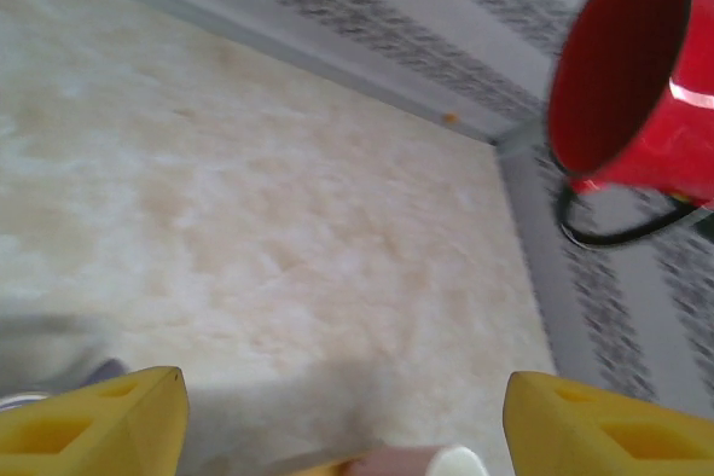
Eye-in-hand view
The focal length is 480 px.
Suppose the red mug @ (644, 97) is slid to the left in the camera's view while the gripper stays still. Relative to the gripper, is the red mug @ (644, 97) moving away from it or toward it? toward it
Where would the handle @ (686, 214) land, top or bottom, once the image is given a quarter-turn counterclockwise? top
